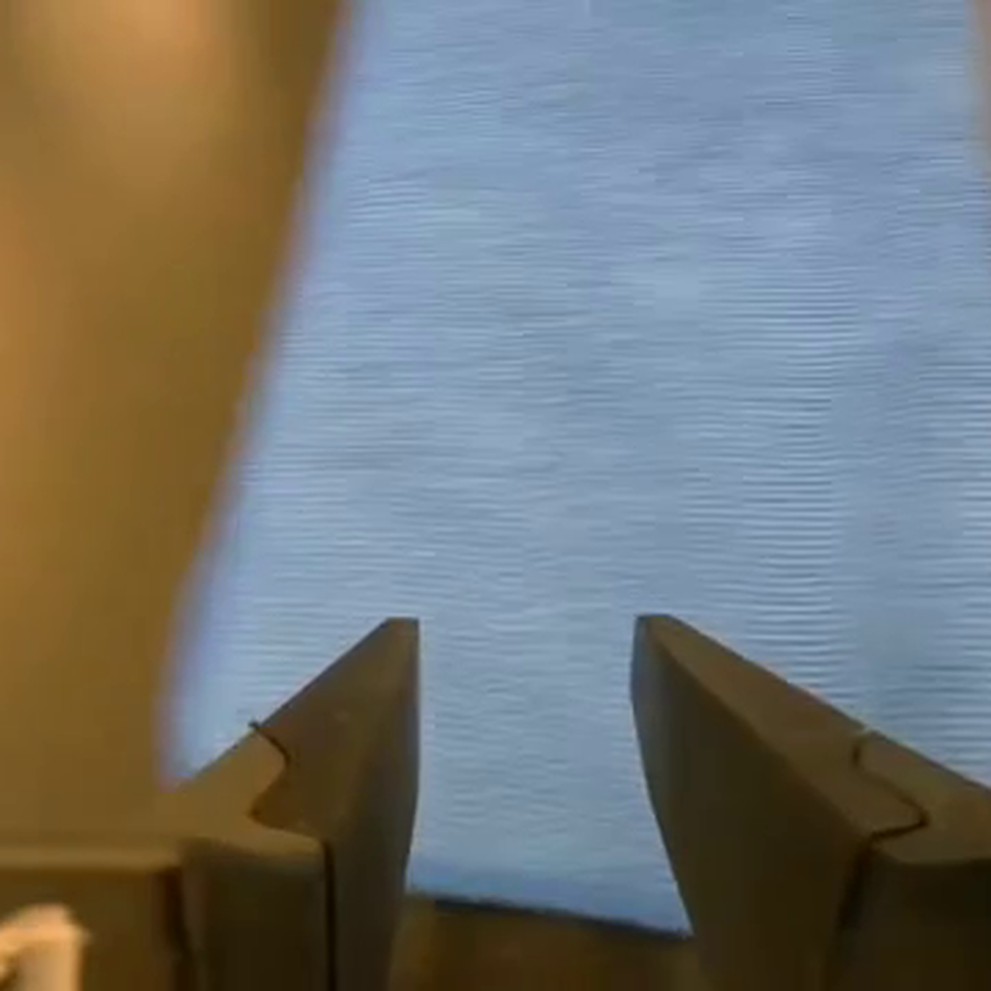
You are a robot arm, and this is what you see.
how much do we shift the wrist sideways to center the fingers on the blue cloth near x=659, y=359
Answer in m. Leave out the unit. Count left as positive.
-0.033
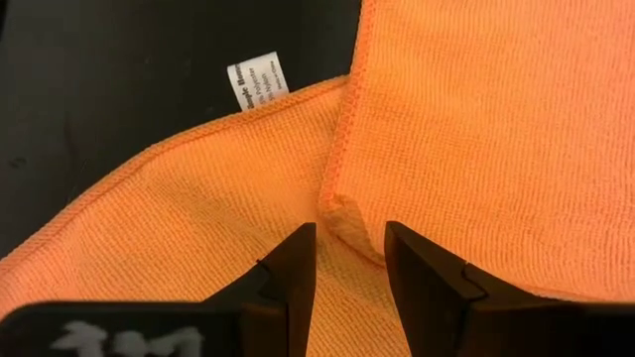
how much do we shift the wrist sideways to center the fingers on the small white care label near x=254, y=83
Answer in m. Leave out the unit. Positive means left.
+0.036
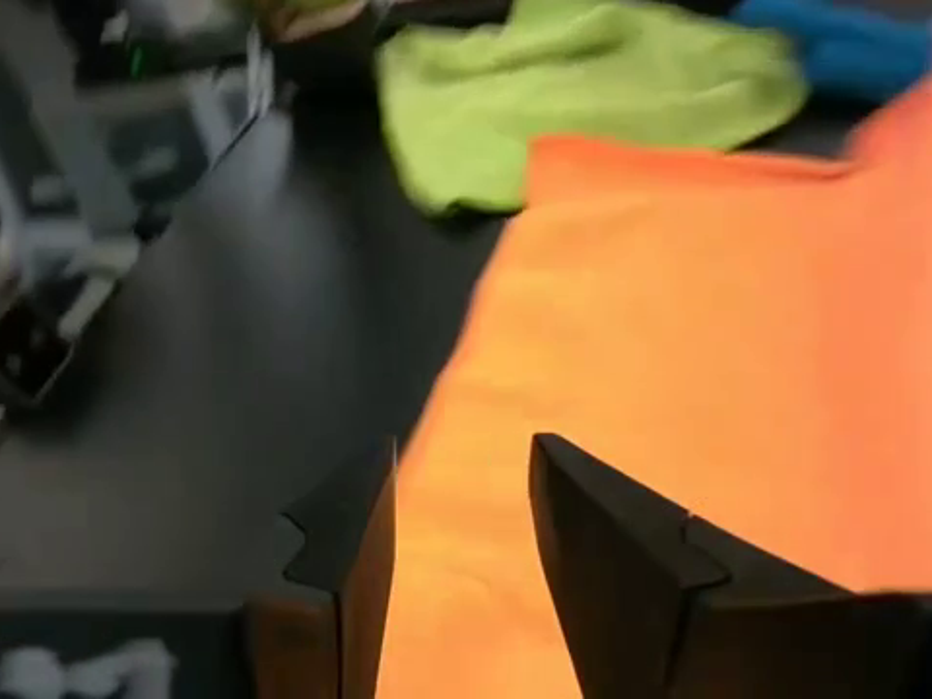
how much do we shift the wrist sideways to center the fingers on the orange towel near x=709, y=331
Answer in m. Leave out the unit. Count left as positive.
-0.113
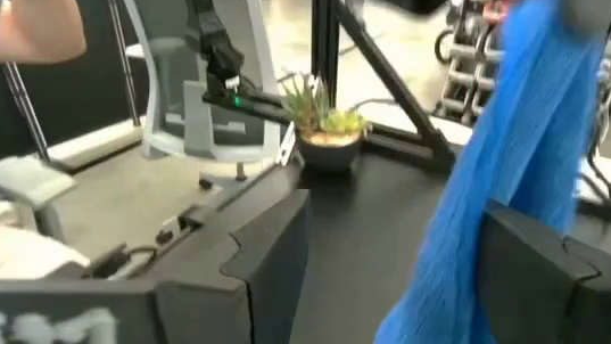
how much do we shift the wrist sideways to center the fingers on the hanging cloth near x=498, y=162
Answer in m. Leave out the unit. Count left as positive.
-0.028
